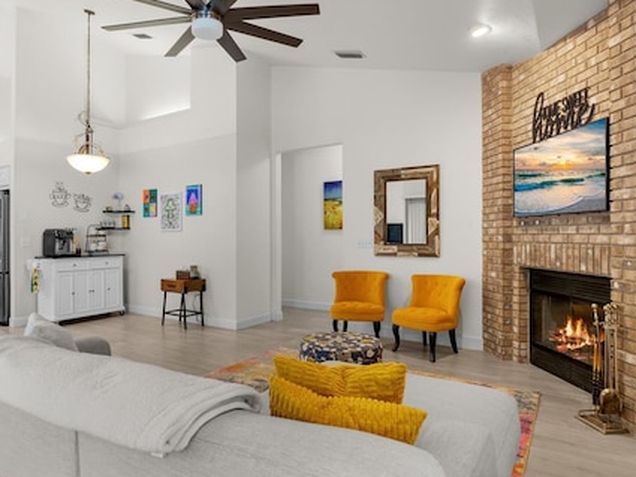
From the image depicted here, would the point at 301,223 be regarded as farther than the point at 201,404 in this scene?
Yes

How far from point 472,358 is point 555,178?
73.6 inches

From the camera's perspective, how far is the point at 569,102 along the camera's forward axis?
11.9 ft

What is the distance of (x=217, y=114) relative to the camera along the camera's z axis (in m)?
5.95

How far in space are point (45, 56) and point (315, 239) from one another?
15.6 ft

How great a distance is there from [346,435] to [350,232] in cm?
454

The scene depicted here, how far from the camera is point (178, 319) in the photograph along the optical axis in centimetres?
633

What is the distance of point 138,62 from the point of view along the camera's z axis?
7.13 metres

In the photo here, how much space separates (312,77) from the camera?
5.88 meters

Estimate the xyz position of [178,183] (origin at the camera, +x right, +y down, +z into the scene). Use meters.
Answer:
(-2.04, -0.81, 6.40)

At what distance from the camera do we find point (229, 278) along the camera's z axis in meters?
5.84

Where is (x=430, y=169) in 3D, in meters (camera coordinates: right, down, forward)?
(1.23, -0.76, 4.96)

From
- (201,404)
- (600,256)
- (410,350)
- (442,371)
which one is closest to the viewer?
(201,404)

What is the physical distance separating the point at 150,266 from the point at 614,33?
6125 mm

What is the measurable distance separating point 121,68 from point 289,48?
3.52m

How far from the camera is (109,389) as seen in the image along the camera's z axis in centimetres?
120

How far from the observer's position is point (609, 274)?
3215mm

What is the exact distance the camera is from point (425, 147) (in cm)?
502

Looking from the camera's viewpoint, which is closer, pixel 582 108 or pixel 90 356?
pixel 90 356

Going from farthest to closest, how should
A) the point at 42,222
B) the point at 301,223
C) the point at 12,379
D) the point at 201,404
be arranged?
the point at 301,223 → the point at 42,222 → the point at 12,379 → the point at 201,404

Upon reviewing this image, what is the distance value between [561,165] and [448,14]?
1.49 meters

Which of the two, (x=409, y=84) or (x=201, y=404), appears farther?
(x=409, y=84)

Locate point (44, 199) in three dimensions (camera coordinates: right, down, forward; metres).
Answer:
(-3.85, -0.55, 6.07)
